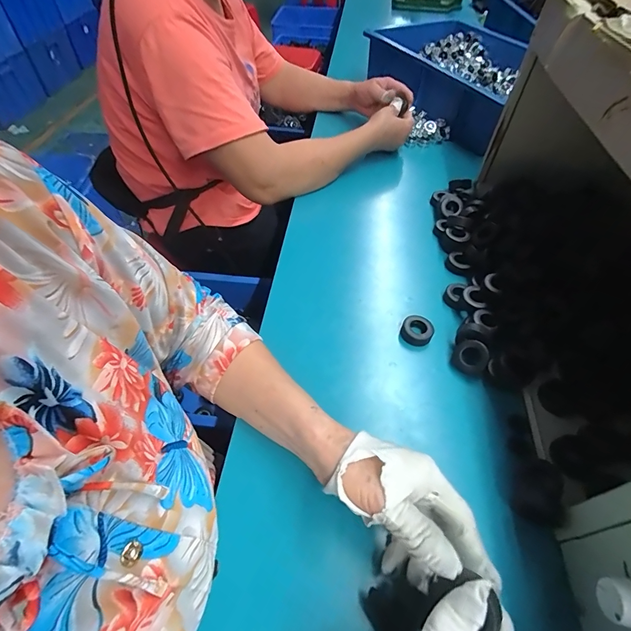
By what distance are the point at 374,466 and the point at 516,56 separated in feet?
3.359

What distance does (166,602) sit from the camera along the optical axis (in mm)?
234

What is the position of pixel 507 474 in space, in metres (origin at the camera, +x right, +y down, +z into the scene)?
(0.186, 0.153, 0.354)

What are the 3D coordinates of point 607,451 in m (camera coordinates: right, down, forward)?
(0.274, 0.128, 0.344)

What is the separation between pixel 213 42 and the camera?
1.693 ft

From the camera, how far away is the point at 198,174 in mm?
686

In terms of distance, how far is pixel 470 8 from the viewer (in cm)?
143.8

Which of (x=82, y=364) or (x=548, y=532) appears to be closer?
(x=82, y=364)

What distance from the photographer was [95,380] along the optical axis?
8.27 inches

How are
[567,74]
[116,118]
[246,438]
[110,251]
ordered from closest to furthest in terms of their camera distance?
1. [110,251]
2. [246,438]
3. [567,74]
4. [116,118]

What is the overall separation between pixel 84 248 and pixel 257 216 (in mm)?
631

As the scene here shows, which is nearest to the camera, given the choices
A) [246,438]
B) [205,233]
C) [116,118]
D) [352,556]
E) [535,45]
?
[352,556]

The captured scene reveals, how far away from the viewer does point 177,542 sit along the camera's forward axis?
240mm

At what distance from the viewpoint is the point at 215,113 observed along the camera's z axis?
20.34 inches

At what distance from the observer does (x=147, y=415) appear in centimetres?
24.5

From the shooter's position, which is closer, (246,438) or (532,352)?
(246,438)

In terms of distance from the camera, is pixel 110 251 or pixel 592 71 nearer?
pixel 110 251

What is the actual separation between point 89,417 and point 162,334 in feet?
0.470

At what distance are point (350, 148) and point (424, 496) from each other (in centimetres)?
57.2

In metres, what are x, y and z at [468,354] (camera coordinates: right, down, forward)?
(0.174, 0.045, 0.416)

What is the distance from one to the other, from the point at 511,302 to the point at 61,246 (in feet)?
1.425

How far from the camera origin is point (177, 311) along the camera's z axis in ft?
1.106

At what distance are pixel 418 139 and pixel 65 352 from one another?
77.0 cm
